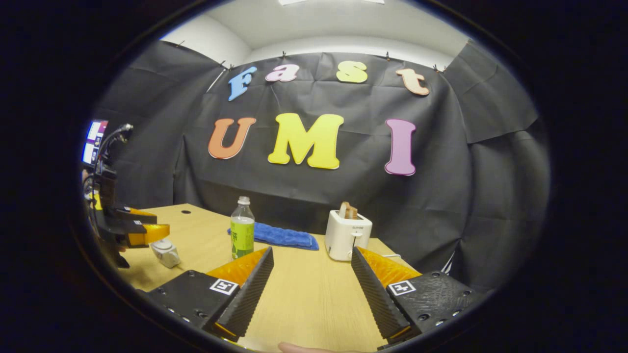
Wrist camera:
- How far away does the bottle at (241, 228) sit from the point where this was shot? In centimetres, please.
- About 33.6 centimetres.
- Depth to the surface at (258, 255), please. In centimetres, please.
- About 12.3 centimetres.
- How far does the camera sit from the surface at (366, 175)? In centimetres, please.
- About 68.2 centimetres.
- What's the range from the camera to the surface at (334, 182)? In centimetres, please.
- About 71.3 centimetres.
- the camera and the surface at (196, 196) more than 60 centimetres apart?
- Yes.
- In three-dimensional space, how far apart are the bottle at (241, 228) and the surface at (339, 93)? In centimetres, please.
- About 88.4 centimetres.
